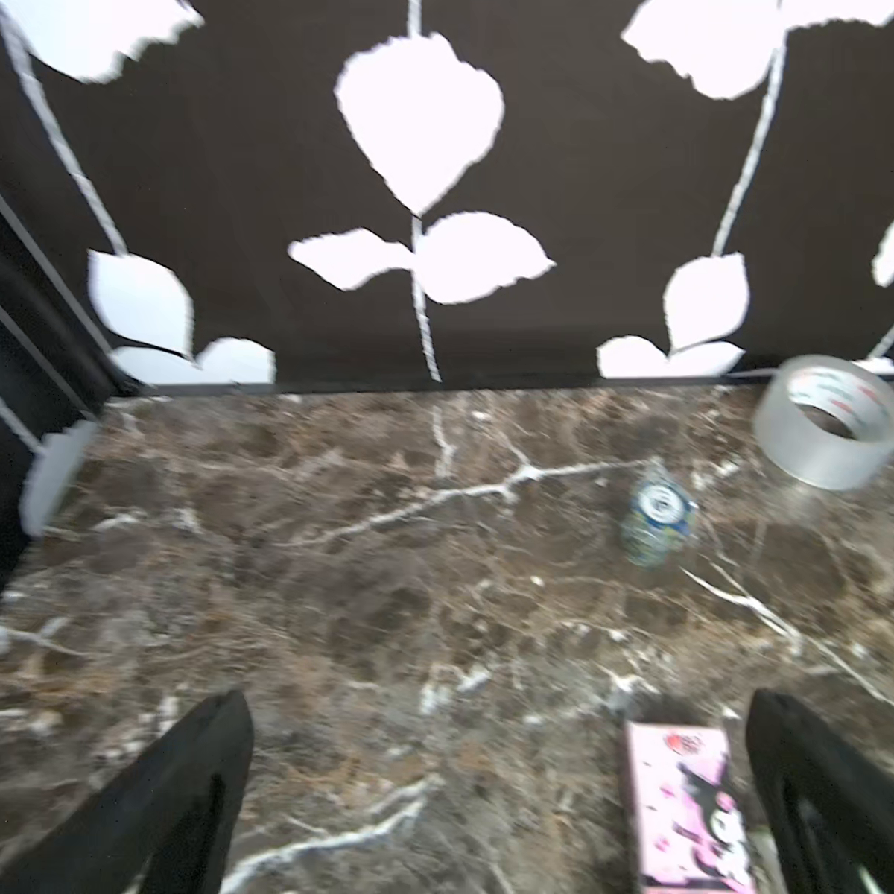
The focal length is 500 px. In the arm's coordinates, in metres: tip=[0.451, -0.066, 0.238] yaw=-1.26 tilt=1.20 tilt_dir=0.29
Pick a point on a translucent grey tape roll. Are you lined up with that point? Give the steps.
Translucent grey tape roll: at (833, 460)
Where the gripper would land if it went straight down: (487, 839)
Offset right in the picture ≈ 0.258 m
Offset up in the picture ≈ 0.213 m
Picture right, in the arm's axes = (cos(yaw), sin(yaw)) = (cos(-1.26), sin(-1.26)) = (0.306, -0.952)
Picture up, in the arm's axes = (-sin(yaw), cos(yaw)) = (0.952, 0.306)
Move = offset right × picture right + offset up × picture up = 0.258 × (0.306, -0.952) + 0.213 × (0.952, 0.306) = (0.282, -0.180) m
Goal = tip + move = (0.451, -0.066) + (0.282, -0.180) = (0.733, -0.246) m
Distance to move = √(0.282² + (-0.180)²) = 0.335 m
Lined up (within 0.02 m)? 0.335 ≥ 0.02, so no
